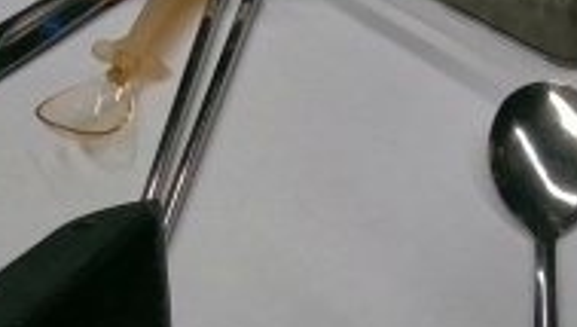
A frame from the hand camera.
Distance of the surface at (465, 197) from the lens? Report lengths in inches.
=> Approximately 8 inches
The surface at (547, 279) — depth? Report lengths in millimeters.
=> Approximately 169 millimeters
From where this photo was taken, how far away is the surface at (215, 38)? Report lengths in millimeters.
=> Approximately 287 millimeters
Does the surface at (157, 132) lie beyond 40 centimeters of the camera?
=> No
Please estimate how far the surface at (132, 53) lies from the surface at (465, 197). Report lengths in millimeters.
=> Approximately 148 millimeters
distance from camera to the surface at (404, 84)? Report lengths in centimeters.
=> Approximately 24 centimeters
